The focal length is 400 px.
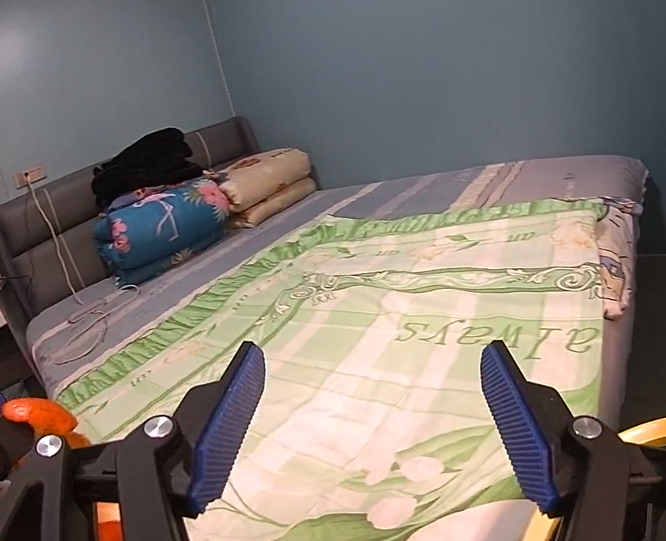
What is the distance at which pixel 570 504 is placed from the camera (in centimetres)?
6.6

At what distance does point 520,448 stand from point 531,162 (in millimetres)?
1663

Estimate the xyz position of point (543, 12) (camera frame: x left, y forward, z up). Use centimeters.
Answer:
(-82.2, 120.3, 102.9)

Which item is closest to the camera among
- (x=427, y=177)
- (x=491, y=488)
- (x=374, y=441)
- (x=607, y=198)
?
(x=491, y=488)

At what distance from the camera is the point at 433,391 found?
0.532 meters

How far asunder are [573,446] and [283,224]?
1.833 metres

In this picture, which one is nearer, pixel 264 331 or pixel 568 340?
pixel 568 340

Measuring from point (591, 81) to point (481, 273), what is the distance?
1125 millimetres

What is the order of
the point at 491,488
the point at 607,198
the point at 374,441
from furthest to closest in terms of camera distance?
the point at 607,198, the point at 374,441, the point at 491,488

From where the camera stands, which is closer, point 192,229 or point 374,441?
point 374,441

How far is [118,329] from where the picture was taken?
4.041 ft

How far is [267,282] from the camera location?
45.89 inches

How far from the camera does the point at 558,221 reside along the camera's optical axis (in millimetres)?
794

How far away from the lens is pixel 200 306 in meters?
1.176

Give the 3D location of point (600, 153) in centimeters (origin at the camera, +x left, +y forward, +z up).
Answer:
(-108.7, 132.7, 46.7)

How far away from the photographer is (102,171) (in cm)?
165.4

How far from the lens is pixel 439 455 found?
0.424 m

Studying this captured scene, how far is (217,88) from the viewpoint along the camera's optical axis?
258.8 cm

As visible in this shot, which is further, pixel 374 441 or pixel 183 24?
pixel 183 24

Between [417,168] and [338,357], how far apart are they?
148.9 cm

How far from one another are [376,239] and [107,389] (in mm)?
838

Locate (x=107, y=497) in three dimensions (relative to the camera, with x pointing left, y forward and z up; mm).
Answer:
(56, 74, -55)

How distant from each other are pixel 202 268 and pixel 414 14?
1.482 meters
